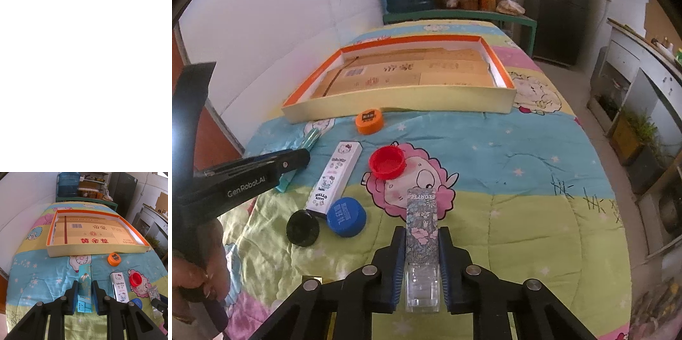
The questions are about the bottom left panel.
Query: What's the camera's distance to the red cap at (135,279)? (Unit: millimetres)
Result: 141 millimetres.
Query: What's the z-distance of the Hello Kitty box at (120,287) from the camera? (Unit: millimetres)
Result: 121 millimetres.
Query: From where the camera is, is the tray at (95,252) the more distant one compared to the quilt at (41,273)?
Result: Yes.
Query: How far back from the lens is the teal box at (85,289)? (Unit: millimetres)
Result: 111 millimetres.
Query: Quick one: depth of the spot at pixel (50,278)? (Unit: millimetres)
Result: 126 millimetres.
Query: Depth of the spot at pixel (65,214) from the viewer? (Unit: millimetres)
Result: 294 millimetres.
